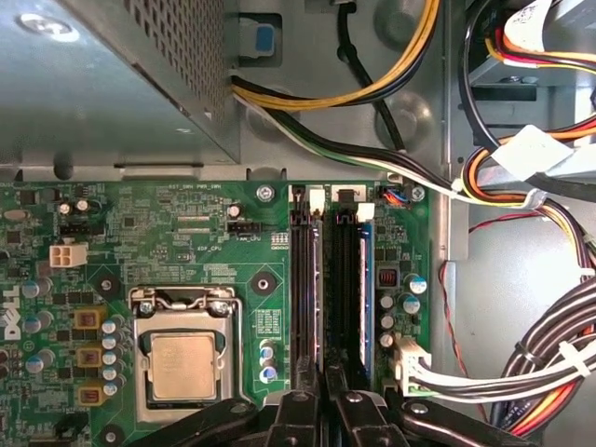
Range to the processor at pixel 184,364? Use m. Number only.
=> 0.173
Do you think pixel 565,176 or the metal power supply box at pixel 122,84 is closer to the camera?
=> metal power supply box at pixel 122,84
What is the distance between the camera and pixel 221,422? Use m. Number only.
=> 0.094
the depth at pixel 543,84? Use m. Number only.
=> 0.177
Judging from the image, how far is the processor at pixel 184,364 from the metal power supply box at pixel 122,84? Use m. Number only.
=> 0.140
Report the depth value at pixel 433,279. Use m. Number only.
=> 0.186
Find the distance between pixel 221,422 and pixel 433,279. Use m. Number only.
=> 0.130
